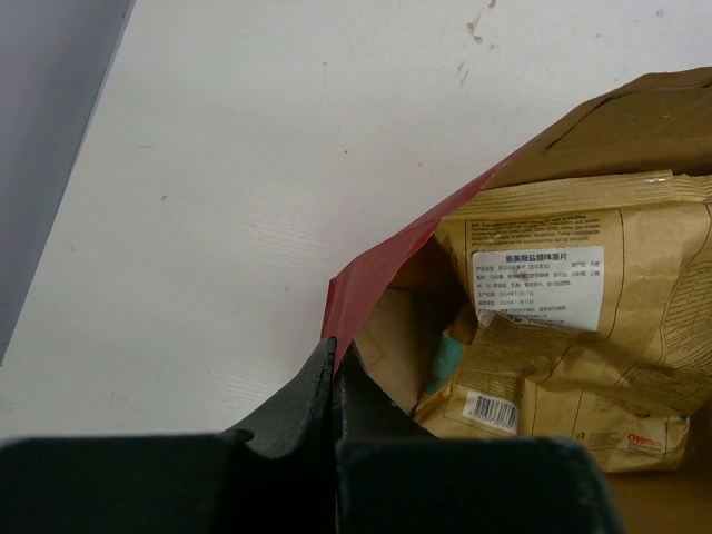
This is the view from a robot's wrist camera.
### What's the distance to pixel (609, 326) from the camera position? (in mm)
214 mm

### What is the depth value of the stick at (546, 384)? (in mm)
I can't answer that: there isn't a stick in the photo.

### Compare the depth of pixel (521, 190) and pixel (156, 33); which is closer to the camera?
pixel (521, 190)

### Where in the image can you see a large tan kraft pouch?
(556, 324)

